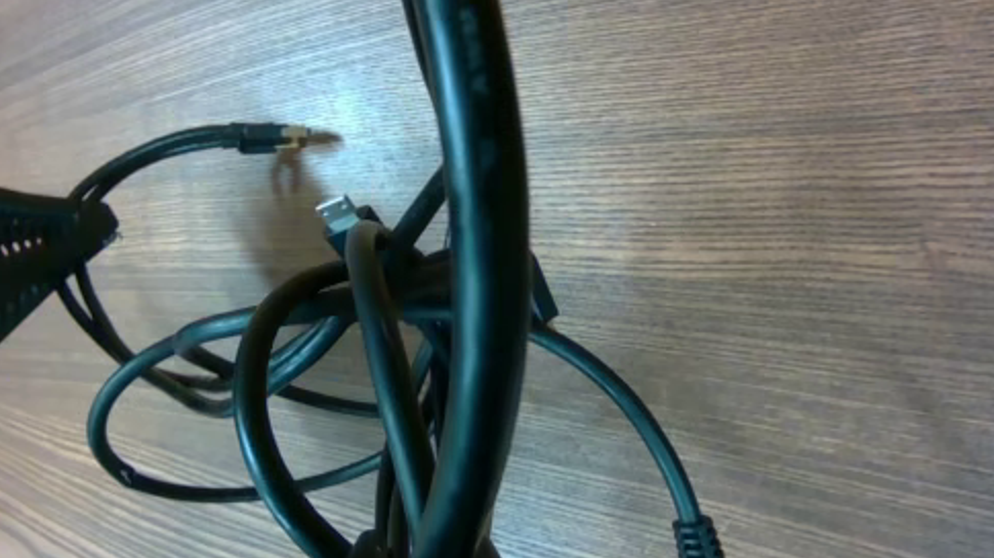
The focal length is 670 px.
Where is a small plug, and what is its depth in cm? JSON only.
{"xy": [265, 138], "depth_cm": 34.1}
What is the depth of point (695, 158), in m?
0.25
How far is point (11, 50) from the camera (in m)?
0.50
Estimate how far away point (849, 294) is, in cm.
22.3
